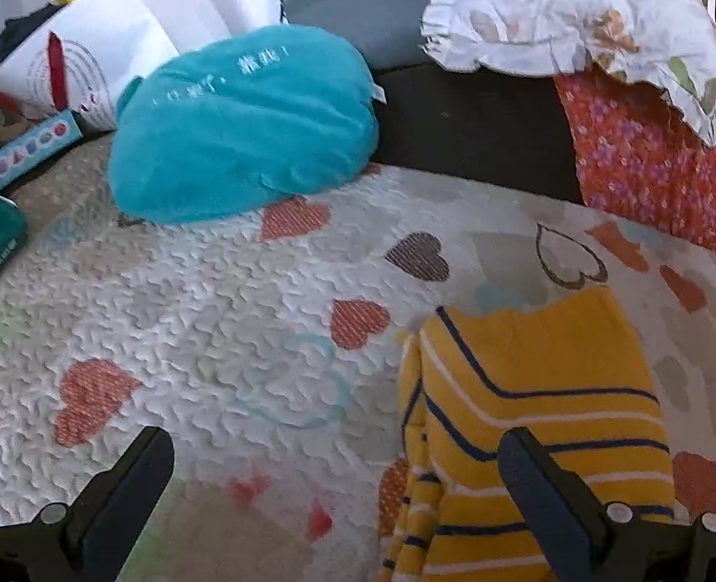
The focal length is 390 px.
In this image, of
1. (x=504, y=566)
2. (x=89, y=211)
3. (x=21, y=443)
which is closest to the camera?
(x=504, y=566)

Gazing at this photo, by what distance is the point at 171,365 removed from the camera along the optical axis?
297mm

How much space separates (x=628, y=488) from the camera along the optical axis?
148 mm

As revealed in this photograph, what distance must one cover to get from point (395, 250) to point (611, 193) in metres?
0.39

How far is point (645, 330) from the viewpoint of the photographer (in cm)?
34.5

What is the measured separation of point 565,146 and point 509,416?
0.47 m

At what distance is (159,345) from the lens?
0.31 metres

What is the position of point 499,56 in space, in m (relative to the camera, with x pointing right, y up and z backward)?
(0.170, 0.279, -0.371)

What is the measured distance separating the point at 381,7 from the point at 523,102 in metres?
0.25

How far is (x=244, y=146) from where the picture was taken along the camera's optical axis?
40.3cm

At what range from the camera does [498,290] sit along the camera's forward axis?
0.39 metres

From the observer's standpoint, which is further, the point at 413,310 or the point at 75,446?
the point at 413,310

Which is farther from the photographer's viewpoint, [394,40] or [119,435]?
[394,40]

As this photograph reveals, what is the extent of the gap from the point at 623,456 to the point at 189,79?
22.21 inches

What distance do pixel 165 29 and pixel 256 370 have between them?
55.3 cm

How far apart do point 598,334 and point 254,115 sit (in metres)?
0.41

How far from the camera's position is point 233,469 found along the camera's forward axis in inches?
9.25

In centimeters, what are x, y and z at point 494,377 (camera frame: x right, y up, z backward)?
(8.6, -5.3, -22.4)

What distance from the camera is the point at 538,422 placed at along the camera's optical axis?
0.619 ft

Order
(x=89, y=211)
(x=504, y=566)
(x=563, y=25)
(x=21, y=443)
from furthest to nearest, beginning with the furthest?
1. (x=89, y=211)
2. (x=563, y=25)
3. (x=21, y=443)
4. (x=504, y=566)

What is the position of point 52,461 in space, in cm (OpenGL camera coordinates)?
(-23.9, -13.0, -20.8)

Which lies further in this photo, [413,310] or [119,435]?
[413,310]

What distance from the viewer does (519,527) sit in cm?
15.3
